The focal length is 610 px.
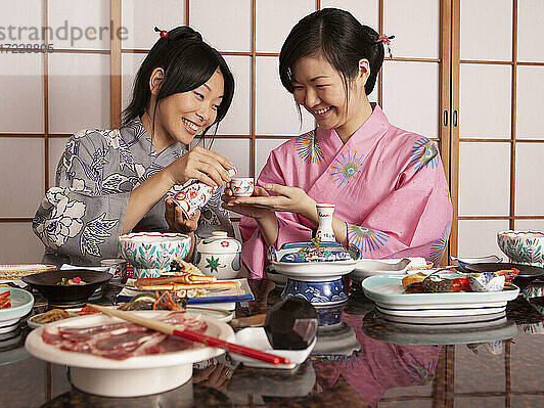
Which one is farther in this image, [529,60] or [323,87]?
[529,60]

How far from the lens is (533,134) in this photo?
392cm

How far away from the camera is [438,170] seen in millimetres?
2199

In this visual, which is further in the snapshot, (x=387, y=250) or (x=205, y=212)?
(x=205, y=212)

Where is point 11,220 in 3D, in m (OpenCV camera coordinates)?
(-1.46, 0.09, 3.46)

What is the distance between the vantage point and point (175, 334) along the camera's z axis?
0.85 m

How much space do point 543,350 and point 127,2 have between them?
3069 millimetres

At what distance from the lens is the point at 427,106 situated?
3752mm

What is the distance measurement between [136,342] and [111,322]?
12 cm

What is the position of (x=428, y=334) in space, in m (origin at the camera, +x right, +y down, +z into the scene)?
(0.28, 0.24, 1.10)

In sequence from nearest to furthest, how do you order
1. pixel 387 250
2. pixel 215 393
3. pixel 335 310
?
pixel 215 393, pixel 335 310, pixel 387 250

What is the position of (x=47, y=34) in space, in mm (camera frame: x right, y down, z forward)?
(-1241, -939, 3417)

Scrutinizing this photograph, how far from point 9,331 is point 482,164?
331 centimetres

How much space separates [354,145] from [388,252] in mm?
495

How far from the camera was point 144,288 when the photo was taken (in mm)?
1269

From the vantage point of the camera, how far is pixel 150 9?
3482mm

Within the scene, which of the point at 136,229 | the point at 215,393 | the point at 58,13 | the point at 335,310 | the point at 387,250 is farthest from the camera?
the point at 58,13

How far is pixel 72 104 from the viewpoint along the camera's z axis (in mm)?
3447

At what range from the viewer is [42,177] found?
3.47 m

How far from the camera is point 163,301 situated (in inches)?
47.4

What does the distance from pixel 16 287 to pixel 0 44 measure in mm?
2459

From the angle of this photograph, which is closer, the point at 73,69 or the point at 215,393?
the point at 215,393

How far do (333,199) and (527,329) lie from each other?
117cm
